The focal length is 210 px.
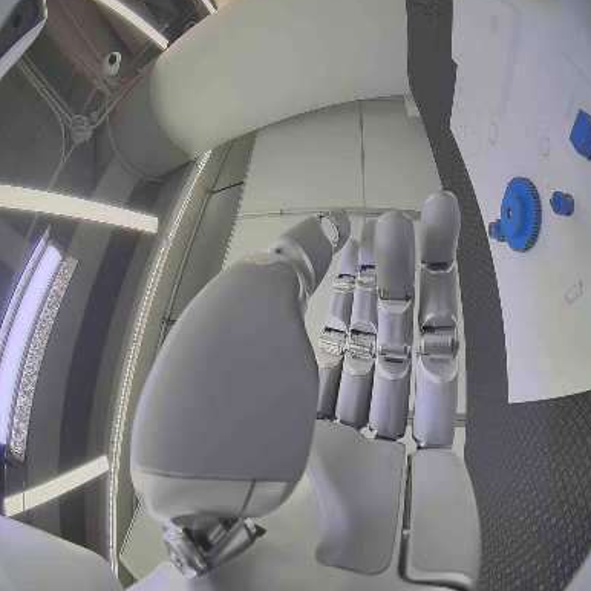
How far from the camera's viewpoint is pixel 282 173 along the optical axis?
1390 mm

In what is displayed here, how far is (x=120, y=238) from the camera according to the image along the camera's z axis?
1.311m

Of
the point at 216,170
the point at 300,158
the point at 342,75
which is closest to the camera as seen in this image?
the point at 342,75

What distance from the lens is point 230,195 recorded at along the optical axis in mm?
1708

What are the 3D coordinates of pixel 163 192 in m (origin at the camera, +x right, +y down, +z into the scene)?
(-1.161, -0.728, 1.514)

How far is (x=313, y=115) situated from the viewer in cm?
151.5

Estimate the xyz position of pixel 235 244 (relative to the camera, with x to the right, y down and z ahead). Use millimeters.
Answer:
(-398, -270, 1311)

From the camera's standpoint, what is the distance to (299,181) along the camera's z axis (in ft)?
4.340

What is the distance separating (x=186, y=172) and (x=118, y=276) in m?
0.886

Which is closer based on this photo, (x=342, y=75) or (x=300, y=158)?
(x=342, y=75)

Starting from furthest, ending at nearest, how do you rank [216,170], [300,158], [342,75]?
1. [216,170]
2. [300,158]
3. [342,75]

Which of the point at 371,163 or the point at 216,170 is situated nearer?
the point at 371,163

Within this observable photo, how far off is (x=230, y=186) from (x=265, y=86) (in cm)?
83.9

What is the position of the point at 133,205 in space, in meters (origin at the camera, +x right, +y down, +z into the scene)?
(-1.389, -0.620, 1.399)

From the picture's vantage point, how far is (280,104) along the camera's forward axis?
3.862 ft

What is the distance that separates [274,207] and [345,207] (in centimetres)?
45.7

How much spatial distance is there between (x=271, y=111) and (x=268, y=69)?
260mm

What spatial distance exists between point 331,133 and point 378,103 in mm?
528

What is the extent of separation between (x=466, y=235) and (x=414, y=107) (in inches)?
53.32

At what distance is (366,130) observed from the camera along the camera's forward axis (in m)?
1.309

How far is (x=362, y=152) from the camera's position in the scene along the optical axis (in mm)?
1257

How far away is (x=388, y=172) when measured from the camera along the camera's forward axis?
1.156 metres

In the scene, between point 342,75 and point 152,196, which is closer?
point 342,75
